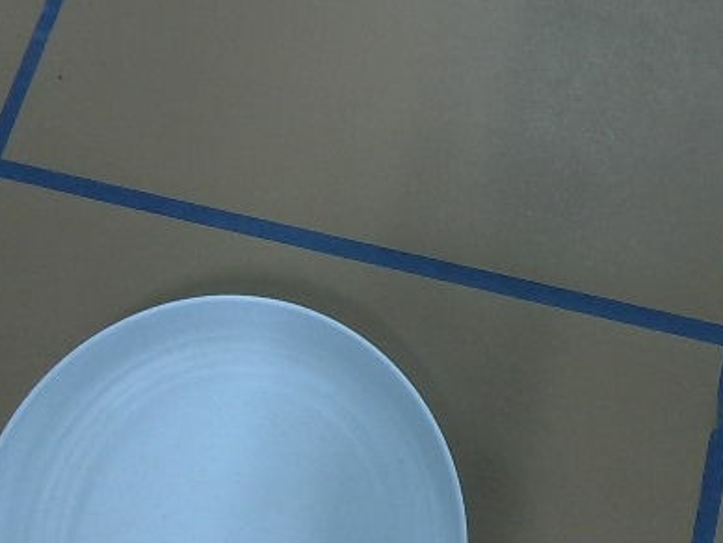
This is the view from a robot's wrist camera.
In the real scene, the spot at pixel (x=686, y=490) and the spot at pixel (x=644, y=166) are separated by 16.3 cm, point to point.
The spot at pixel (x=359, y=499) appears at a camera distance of 41.9 cm.
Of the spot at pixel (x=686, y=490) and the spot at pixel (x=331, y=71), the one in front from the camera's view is the spot at pixel (x=686, y=490).
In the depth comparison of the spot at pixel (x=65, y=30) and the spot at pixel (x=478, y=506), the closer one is the spot at pixel (x=478, y=506).
